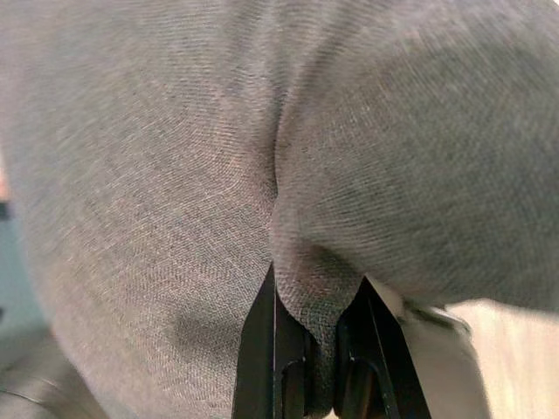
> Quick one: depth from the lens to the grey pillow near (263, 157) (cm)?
9 centimeters
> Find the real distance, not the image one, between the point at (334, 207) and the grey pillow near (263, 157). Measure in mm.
37 millimeters
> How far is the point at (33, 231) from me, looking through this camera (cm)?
14 centimeters
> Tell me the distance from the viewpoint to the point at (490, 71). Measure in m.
0.06 meters
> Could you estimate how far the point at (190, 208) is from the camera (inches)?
4 inches
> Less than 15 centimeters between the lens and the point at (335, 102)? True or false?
true
